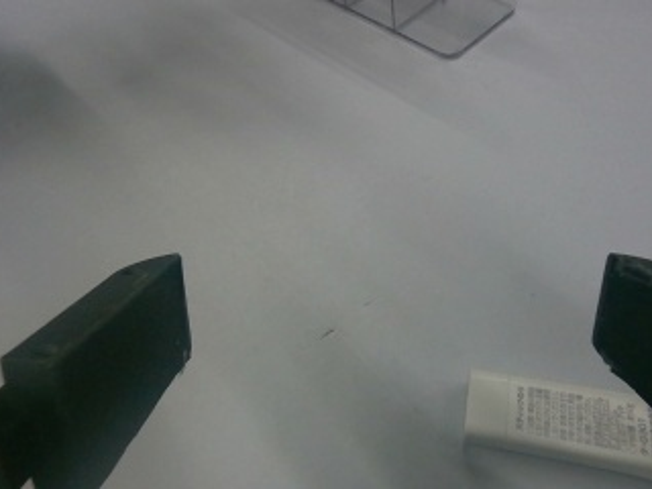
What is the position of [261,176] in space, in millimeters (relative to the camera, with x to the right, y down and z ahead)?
(-31, -33, 216)

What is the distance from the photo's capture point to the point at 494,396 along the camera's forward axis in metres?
0.126

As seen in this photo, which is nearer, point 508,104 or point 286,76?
point 508,104

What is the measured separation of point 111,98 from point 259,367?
0.199 metres

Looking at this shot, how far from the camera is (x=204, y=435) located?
0.157m

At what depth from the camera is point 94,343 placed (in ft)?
0.210

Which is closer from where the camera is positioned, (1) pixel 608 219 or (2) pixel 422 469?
(2) pixel 422 469

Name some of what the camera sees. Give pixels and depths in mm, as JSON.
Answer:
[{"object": "small white tube", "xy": [571, 422], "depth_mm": 117}]

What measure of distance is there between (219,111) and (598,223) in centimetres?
19.5

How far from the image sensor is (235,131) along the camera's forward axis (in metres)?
0.236

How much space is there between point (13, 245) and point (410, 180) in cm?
19.4

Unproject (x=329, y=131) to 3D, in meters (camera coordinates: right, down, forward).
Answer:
(0.002, -0.057, 0.223)

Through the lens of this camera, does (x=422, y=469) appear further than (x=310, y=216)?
No

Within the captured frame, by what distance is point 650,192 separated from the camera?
0.171m

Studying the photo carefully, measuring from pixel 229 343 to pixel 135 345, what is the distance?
0.103 meters

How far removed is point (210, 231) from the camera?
0.669ft

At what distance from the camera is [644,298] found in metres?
0.074

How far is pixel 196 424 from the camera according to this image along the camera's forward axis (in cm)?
16.0
